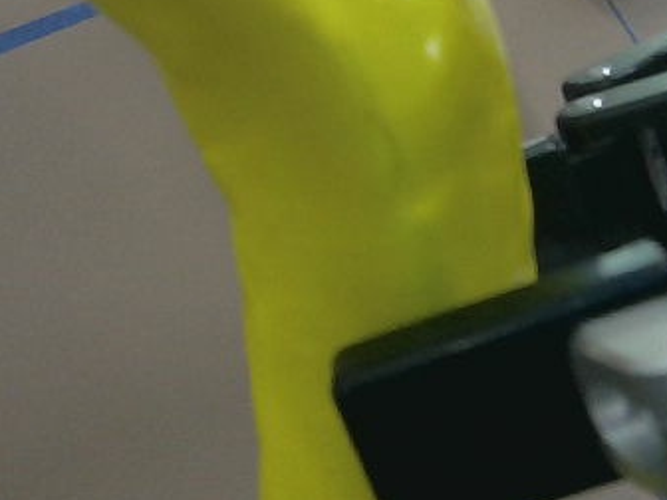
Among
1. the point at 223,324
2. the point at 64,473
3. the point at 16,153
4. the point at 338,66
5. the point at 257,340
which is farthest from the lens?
the point at 223,324

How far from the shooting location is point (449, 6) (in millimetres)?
114

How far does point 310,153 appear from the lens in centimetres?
11.4

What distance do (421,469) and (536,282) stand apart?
2.3cm

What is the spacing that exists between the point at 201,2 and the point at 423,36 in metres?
0.027

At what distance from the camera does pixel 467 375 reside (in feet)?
0.316

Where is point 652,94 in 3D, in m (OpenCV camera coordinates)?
(0.047, -0.023, 0.135)

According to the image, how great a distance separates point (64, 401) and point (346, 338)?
0.334 m

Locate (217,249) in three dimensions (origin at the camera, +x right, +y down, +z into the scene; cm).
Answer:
(-6.4, -0.1, 50.9)

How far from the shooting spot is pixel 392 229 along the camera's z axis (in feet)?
0.376

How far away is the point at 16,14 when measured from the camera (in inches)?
18.57

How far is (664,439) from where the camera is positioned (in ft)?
0.281

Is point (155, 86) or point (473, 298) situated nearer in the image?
point (473, 298)

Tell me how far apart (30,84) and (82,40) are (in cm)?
4.6

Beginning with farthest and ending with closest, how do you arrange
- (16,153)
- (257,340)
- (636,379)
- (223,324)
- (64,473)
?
(223,324) > (16,153) > (64,473) > (257,340) > (636,379)

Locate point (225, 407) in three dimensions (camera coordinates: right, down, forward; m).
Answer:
(-0.056, 0.080, 0.481)

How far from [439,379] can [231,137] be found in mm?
43

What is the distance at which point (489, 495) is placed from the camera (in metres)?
0.100

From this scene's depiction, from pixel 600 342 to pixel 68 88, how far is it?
1.421ft

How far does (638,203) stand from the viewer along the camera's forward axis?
0.457 feet

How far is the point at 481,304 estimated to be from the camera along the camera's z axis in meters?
0.102

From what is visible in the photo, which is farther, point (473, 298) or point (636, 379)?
point (473, 298)

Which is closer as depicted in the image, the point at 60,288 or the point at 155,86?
the point at 60,288
